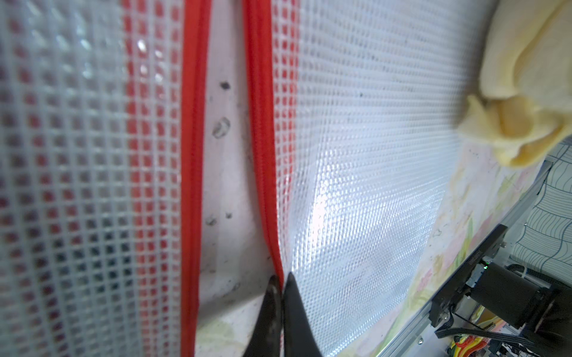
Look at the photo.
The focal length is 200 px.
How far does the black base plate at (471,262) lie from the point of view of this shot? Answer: 29.7 centimeters
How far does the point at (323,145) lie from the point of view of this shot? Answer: 7.7 centimeters
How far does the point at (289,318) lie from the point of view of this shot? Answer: 6.9 centimeters
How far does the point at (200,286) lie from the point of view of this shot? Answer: 7.5 centimeters
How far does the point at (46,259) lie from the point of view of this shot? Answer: 4.7 centimeters
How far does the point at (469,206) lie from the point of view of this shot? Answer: 21.6 centimeters
